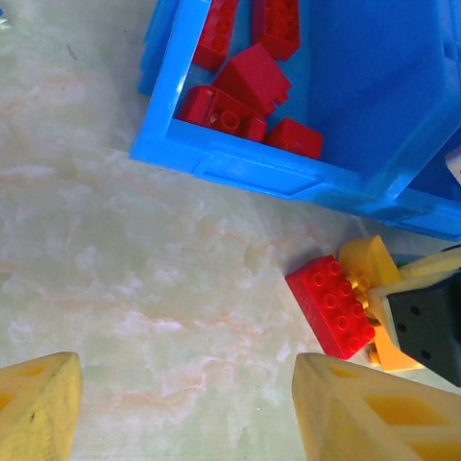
> Seen from the wrist camera, is moving the red lego @ column 324, row 295 toward the red two-by-four plastic brick @ column 208, row 108 a move to the right or to the left?
left
> Is the red lego @ column 324, row 295 slimmer than 5cm? Return a boolean.
true
> Given the red lego @ column 324, row 295, is the red two-by-four plastic brick @ column 208, row 108 down or up from it in the picture?
up
